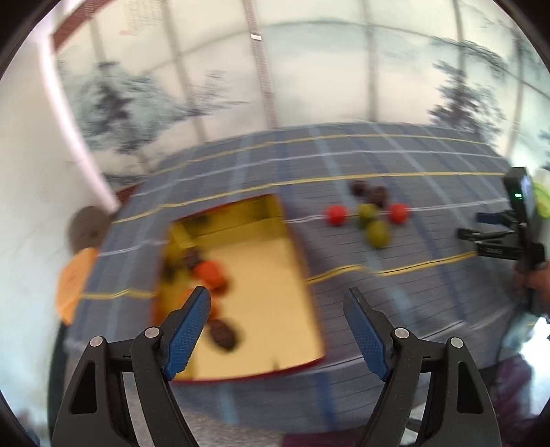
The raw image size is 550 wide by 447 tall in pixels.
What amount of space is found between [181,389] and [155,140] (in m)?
1.392

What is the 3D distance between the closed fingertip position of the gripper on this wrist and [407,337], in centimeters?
8.5

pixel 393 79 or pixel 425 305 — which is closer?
pixel 425 305

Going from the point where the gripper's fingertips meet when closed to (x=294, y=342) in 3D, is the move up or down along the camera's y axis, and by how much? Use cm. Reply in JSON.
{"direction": "down", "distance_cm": 8.4}

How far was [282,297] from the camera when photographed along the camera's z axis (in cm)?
24.4

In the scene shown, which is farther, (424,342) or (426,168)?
(426,168)

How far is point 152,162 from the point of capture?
4.035 ft

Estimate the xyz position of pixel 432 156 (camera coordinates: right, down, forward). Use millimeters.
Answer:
(407, -195, 410)

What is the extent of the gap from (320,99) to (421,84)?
0.531m

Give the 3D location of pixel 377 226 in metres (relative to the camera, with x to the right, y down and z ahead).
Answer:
(0.135, -0.008, 0.255)

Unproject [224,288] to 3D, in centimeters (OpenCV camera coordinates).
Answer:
(-6.7, 7.3, 26.5)

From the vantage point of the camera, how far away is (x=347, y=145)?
485 mm

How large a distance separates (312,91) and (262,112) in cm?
26.1

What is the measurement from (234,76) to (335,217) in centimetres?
91.1

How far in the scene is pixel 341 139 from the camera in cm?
51.5

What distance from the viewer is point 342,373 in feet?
0.551

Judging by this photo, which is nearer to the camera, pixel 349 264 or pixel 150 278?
pixel 349 264

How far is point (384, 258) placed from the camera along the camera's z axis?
0.253 metres

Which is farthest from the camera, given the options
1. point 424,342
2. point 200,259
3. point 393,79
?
point 393,79

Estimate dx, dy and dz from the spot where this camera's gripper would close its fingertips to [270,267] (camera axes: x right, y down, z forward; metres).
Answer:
(-0.007, 0.012, 0.147)

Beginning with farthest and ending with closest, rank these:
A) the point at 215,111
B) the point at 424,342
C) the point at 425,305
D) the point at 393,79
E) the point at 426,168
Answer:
the point at 215,111
the point at 393,79
the point at 426,168
the point at 425,305
the point at 424,342

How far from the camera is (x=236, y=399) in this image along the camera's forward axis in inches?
6.51

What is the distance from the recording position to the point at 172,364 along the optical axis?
0.195 ft

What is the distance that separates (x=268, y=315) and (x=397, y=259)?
0.599 ft

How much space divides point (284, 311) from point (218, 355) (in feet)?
0.306

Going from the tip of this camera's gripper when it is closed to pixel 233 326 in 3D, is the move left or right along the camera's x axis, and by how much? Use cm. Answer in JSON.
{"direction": "left", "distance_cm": 4.9}

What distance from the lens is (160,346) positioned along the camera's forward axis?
0.211 feet
